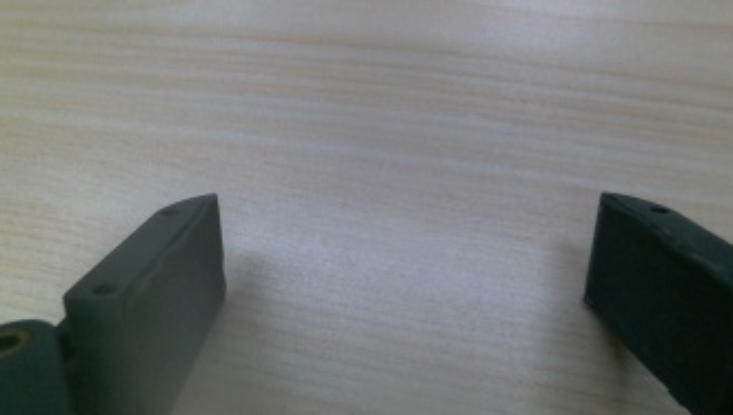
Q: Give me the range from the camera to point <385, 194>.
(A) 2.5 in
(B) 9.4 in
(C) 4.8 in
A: (C) 4.8 in
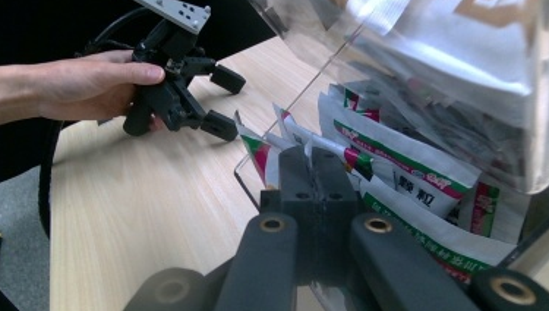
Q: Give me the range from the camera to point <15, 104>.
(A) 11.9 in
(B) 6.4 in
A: (A) 11.9 in
